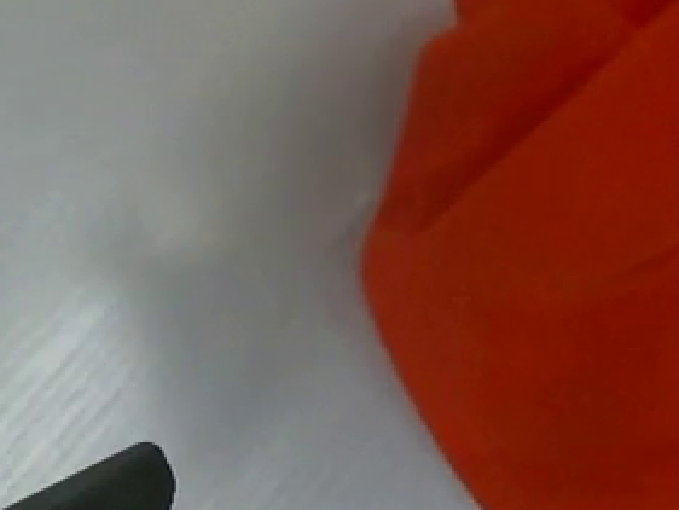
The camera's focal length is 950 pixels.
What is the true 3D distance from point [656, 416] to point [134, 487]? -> Around 18.6 centimetres.
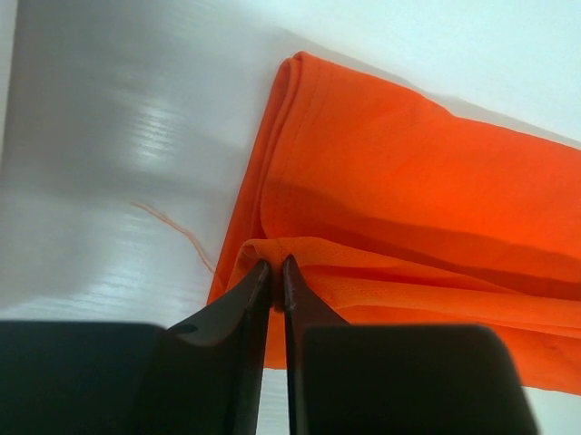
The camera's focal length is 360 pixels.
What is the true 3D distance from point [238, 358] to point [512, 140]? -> Around 19.7 centimetres.
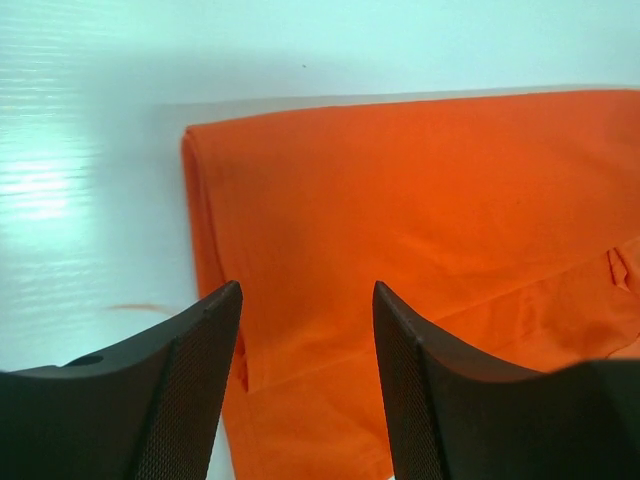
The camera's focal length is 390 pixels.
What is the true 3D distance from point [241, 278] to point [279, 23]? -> Around 13.9 centimetres.
